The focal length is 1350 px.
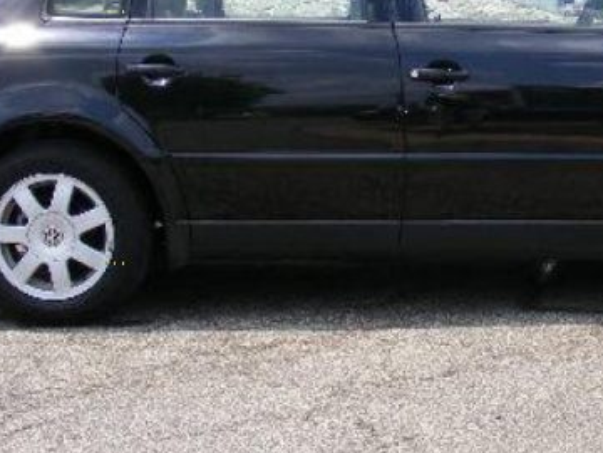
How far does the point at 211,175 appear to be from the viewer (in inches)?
202

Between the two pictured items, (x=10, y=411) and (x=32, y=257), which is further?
(x=32, y=257)

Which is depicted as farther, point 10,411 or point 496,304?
point 496,304

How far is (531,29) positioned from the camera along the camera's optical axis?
16.6 feet

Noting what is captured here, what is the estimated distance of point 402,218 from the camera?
5.09m

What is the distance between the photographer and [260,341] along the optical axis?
500cm

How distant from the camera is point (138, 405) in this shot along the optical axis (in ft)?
14.3

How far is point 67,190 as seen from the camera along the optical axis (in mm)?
5181

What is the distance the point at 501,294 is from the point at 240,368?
1.34 meters

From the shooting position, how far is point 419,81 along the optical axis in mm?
5008

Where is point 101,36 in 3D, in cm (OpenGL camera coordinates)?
(-75, 72, -518)

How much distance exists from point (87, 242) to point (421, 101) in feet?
4.50

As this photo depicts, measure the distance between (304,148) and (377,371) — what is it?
0.95m

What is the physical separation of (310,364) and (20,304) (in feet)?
4.02

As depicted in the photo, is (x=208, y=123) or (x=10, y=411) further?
(x=208, y=123)

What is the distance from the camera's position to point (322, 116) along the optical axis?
5.05 meters

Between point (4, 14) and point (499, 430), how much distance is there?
257cm

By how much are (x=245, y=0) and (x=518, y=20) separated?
1.05 meters

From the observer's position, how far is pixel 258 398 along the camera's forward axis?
4.36 metres

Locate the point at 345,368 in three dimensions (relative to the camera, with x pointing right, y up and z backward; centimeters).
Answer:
(15, -48, -465)

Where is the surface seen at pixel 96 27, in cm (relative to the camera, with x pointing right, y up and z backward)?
(-77, 75, -520)
